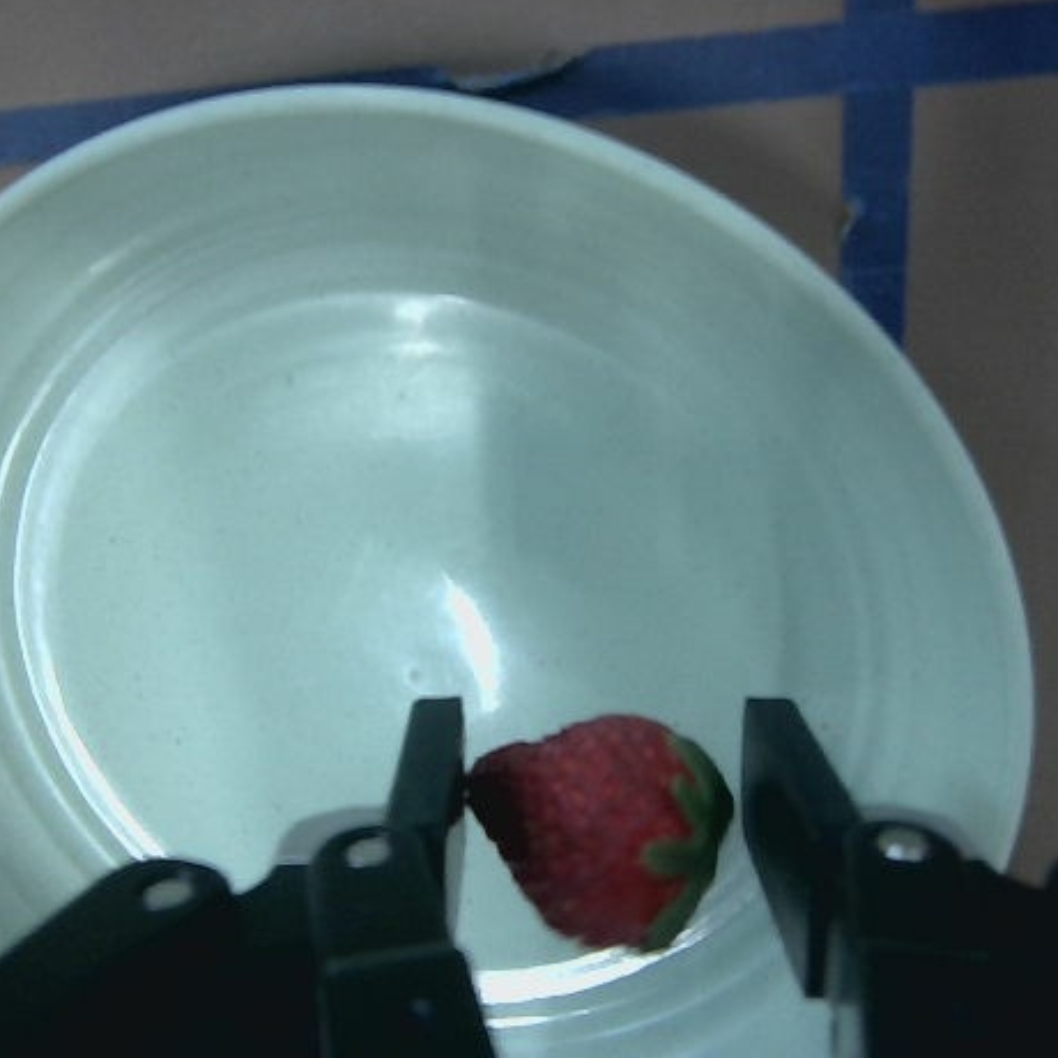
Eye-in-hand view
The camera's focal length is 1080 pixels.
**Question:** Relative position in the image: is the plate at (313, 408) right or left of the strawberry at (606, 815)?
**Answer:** Left.

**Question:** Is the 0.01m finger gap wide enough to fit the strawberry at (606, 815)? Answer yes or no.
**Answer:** No.

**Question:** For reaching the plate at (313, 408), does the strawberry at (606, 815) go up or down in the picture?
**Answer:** Up.

